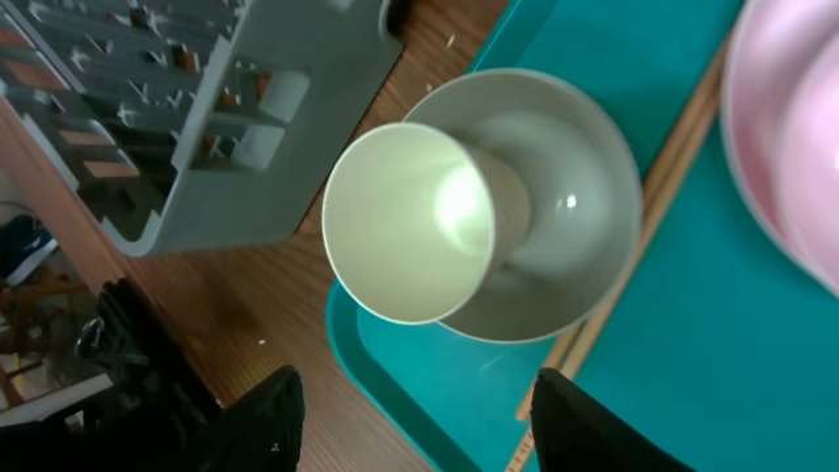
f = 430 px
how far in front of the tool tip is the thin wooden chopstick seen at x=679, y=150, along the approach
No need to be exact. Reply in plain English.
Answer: 12 centimeters.
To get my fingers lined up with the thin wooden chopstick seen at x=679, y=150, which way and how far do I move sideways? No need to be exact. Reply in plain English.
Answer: For the thin wooden chopstick seen at x=679, y=150: 12 centimeters to the right.
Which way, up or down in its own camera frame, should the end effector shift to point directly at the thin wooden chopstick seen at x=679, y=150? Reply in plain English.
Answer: It's up.
